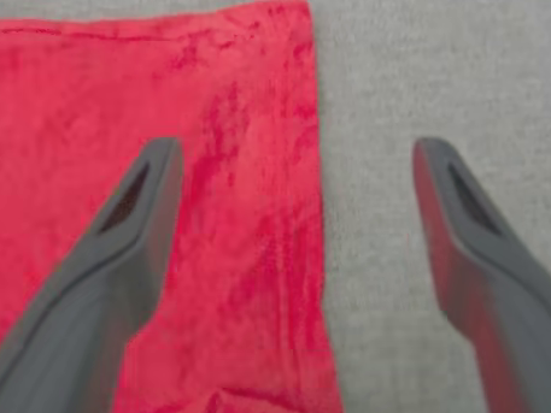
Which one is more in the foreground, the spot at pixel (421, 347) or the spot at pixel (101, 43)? The spot at pixel (421, 347) is closest.
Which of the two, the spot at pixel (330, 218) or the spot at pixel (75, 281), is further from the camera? That would be the spot at pixel (330, 218).
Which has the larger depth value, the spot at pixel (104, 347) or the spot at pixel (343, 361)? The spot at pixel (343, 361).
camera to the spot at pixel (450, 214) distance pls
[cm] Somewhere near 9.1cm.
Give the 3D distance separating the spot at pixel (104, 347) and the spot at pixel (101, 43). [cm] They're about 20.0cm apart.
